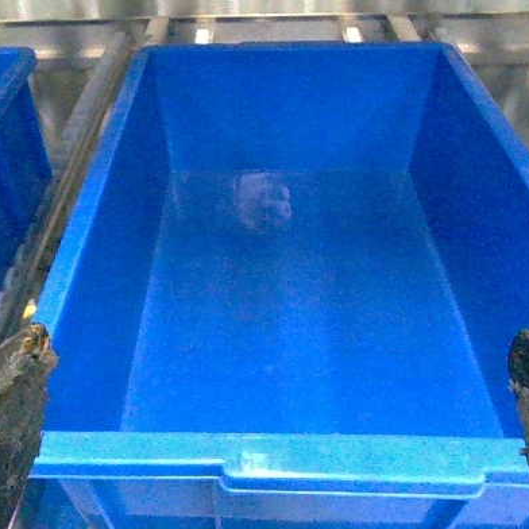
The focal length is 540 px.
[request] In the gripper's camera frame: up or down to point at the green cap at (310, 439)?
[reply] I can't answer that: there isn't a green cap in the photo.
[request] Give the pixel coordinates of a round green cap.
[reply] I can't spot any round green cap.
